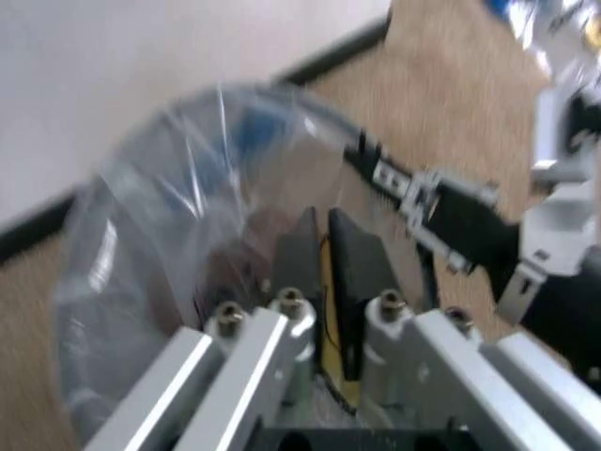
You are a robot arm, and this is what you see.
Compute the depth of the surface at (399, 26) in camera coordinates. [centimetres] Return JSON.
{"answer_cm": 79.3}
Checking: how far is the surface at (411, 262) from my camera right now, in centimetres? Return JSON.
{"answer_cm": 22.1}
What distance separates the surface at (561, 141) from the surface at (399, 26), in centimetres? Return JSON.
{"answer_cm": 72.6}
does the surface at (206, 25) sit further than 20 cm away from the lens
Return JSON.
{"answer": true}
